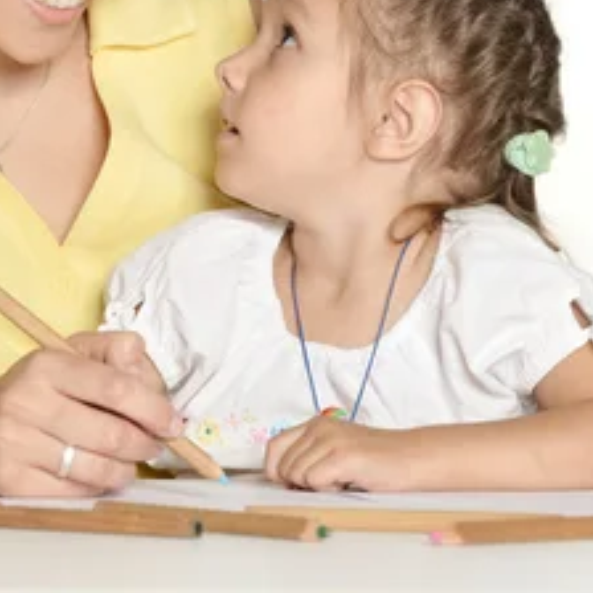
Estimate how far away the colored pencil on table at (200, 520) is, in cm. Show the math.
Edge pixels: (95, 508), (323, 526)
Real size: about 9.8 cm
Size in pixels = sqrt((323 - 95)^2 + (526 - 508)^2) = 229 px
Focal length: about 3870 px
Depth = focal length * real size / size in pixels = 3870 * 9.8 / 229 = 165.6 cm
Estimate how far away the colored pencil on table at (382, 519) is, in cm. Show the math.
Edge pixels: (247, 508), (547, 517)
Real size: about 13.2 cm
Size in pixels = sqrt((547 - 247)^2 + (517 - 508)^2) = 300 px
Depth = focal length * real size / size in pixels = 3870 * 13.2 / 300 = 170.3 cm
